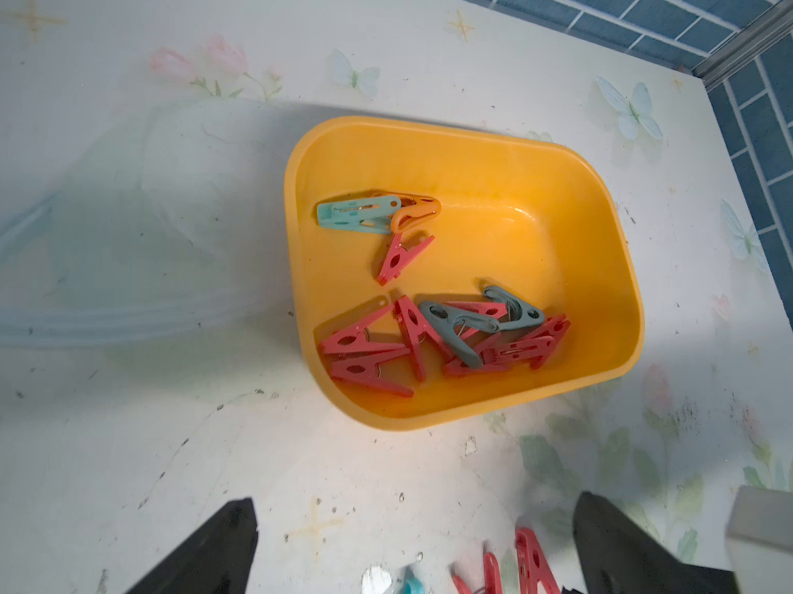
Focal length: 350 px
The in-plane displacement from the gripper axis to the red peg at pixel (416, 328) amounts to 0.2 cm right and 3.4 cm down.
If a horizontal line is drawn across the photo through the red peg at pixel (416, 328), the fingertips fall below it.
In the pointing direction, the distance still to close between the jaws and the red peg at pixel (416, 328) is 14.6 cm.
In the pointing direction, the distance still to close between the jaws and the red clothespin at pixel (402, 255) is 17.7 cm.
